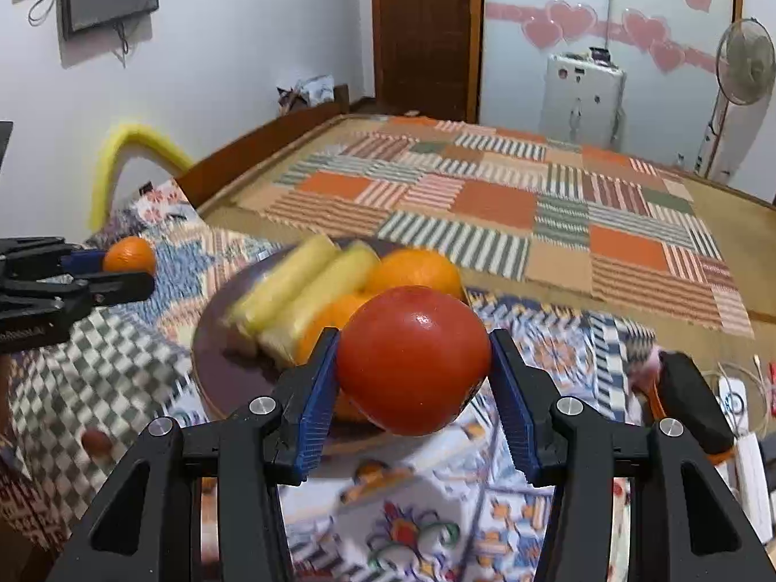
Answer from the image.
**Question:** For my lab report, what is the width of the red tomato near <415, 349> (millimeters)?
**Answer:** Around 42 millimeters.

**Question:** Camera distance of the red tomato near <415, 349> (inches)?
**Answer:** Around 3.6 inches.

